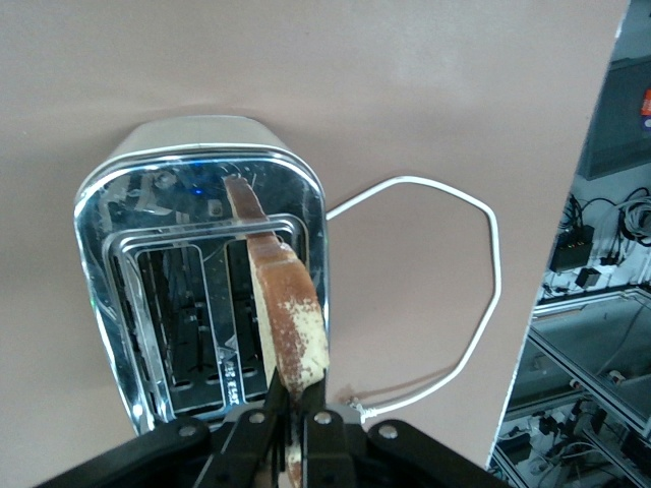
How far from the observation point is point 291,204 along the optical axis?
24.9 centimetres

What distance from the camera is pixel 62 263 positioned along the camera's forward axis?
395mm

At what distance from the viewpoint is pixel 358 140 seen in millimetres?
433

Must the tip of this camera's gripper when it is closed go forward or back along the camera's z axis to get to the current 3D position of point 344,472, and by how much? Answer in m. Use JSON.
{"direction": "back", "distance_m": 0.076}

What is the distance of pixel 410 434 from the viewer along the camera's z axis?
0.356ft

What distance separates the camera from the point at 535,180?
0.529 m

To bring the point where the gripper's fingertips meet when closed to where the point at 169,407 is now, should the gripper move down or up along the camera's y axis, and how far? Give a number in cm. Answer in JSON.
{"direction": "down", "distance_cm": 5.9}

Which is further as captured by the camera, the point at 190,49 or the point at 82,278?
the point at 82,278

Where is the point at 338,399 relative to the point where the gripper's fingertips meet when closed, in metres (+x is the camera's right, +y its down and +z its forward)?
(0.026, 0.170, 0.424)

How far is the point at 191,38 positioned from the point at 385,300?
37.7cm

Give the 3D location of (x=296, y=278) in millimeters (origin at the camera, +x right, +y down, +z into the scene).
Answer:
(-11, 12, 141)

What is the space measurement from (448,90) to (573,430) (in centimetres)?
247.2

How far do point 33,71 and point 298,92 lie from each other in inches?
8.95

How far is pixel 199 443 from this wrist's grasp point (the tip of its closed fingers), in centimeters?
6.3

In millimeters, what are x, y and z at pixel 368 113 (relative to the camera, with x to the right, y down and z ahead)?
(44, -143, 424)

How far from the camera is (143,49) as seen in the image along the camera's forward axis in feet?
1.121

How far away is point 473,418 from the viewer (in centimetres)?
71.1

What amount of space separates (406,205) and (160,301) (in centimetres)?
31.5

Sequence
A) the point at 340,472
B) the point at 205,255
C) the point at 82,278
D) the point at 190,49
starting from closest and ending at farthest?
the point at 340,472 → the point at 205,255 → the point at 190,49 → the point at 82,278

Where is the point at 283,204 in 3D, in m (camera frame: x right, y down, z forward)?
(-0.028, -0.026, 0.247)

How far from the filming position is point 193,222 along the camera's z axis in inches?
9.17

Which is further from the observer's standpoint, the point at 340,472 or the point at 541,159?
the point at 541,159

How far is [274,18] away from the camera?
362 millimetres

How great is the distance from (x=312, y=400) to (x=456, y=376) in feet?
1.915

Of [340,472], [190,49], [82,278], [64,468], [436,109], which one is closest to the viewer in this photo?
[340,472]

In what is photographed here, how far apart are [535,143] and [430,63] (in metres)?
0.189

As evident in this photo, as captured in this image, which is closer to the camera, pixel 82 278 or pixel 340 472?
pixel 340 472
